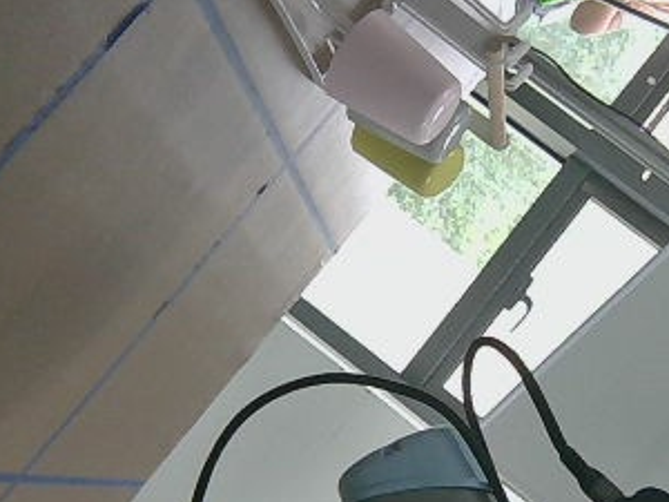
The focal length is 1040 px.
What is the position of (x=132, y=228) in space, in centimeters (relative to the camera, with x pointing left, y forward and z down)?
(16.1, 87.3, -1.8)

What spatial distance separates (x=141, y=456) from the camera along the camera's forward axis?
1.315 metres

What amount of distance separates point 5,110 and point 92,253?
0.740 ft

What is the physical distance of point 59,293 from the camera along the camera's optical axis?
2.765ft

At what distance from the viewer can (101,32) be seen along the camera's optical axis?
0.659 metres

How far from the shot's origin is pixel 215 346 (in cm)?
127.4

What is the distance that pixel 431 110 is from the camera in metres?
0.754

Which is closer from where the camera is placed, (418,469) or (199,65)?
(418,469)

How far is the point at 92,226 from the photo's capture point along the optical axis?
816 millimetres

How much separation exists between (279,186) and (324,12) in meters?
0.244

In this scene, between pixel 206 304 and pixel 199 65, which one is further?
pixel 206 304

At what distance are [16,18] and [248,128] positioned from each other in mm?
356

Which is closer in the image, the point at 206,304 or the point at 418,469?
the point at 418,469

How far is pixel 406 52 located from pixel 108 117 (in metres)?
0.213

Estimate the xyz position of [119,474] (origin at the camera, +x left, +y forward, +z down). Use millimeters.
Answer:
(256, 1283, 268)

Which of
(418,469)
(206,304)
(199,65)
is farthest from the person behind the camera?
(206,304)

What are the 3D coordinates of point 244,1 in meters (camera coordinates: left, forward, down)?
(0.064, 0.778, -0.181)

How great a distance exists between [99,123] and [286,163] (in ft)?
1.176

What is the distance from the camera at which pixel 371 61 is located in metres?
0.764

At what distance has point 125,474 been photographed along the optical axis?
1310mm

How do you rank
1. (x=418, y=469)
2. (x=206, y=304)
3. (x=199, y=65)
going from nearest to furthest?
(x=418, y=469) → (x=199, y=65) → (x=206, y=304)

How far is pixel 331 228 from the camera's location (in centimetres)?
135.3

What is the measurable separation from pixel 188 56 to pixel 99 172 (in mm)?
104
